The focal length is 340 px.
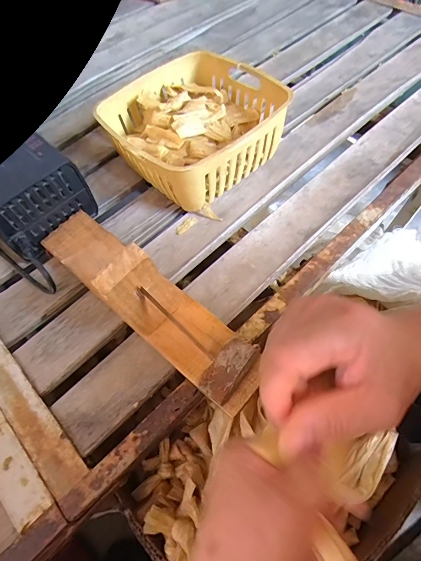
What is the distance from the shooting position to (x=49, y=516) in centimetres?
27.9

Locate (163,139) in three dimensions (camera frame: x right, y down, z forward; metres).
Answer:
(-0.055, -0.165, 0.399)

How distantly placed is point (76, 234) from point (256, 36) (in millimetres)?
495

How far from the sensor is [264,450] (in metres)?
0.19

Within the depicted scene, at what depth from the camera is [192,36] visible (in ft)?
1.99

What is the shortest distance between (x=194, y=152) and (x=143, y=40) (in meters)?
0.36

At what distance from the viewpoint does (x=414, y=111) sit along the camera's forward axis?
470 mm

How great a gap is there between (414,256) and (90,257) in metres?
0.50

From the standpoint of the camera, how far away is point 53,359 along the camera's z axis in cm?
34.2

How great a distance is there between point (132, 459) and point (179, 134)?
34.1 cm

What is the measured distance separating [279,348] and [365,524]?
0.34 meters

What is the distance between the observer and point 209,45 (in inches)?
23.23

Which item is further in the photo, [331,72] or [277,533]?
[331,72]

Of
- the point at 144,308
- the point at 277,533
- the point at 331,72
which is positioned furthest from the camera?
the point at 331,72

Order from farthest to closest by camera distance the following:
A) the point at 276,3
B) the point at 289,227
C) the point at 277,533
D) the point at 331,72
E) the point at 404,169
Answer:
the point at 276,3 > the point at 331,72 > the point at 404,169 > the point at 289,227 > the point at 277,533

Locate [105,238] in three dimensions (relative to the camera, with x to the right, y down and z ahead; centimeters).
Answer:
(-11.5, -4.6, 37.5)

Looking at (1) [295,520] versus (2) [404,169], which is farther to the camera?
(2) [404,169]

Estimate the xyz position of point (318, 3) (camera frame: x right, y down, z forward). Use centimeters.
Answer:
(20.5, -52.5, 64.9)

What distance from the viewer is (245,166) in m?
0.41

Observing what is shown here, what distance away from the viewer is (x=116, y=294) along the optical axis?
0.799 ft

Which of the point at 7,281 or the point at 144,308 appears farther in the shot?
the point at 7,281

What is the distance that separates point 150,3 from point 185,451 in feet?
2.58

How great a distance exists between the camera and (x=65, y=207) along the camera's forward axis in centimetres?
38.7
